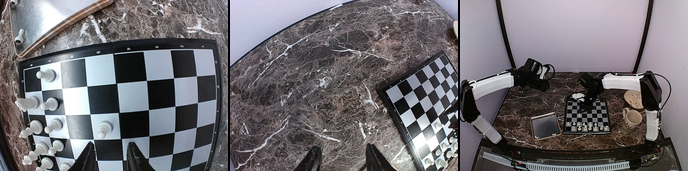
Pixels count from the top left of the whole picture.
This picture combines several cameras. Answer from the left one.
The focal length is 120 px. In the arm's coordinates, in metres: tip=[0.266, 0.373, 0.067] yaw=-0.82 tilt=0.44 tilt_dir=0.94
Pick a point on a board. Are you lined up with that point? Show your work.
Board: at (160, 96)
Where the gripper would land: (114, 131)
Gap right in the picture: about 0.050 m
Gap up in the picture: about 0.040 m
Picture right, in the arm's axes = (cos(yaw), sin(yaw)) = (cos(-0.82), sin(-0.82)) = (0.682, -0.731)
Picture up, in the arm's axes = (-sin(yaw), cos(yaw)) = (0.731, 0.682)
Move = gap right * picture right + gap up * picture up = 0.050 * (0.682, -0.731) + 0.040 * (0.731, 0.682) = (0.063, -0.009) m
Target = tip + move = (0.266, 0.373) + (0.063, -0.009) = (0.329, 0.364) m
Length of the move = sqrt(0.063^2 + (-0.009)^2) = 0.064 m
Lined up (within 0.02 m)? 0.064 >= 0.02, so no
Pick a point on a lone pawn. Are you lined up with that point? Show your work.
Lone pawn: at (104, 129)
Where the gripper would land: (114, 131)
Gap right in the picture: about -0.010 m
Gap up in the picture: about 0.004 m
Picture right, in the arm's axes = (cos(yaw), sin(yaw)) = (cos(-0.82), sin(-0.82)) = (0.682, -0.731)
Picture up, in the arm's axes = (-sin(yaw), cos(yaw)) = (0.731, 0.682)
Move = gap right * picture right + gap up * picture up = -0.010 * (0.682, -0.731) + 0.004 * (0.731, 0.682) = (-0.004, 0.010) m
Target = tip + move = (0.266, 0.373) + (-0.004, 0.010) = (0.262, 0.383) m
Length of the move = sqrt((-0.004)^2 + 0.010^2) = 0.011 m
Lined up (within 0.02 m)? 0.011 < 0.02, so yes
